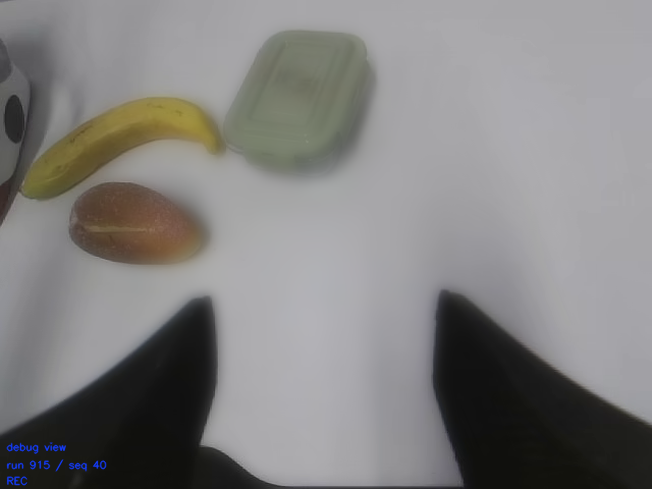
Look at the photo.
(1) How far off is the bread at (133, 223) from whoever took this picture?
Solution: 38.1 centimetres.
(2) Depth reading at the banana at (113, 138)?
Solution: 47.5 centimetres.
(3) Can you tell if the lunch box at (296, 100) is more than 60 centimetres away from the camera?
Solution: No.
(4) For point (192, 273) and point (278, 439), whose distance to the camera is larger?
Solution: Point (192, 273).
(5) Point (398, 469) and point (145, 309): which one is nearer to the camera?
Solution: Point (398, 469).
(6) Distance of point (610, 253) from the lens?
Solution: 36.1 centimetres.
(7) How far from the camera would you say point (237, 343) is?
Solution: 37.6 centimetres.
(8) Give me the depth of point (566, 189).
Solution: 39.2 centimetres.
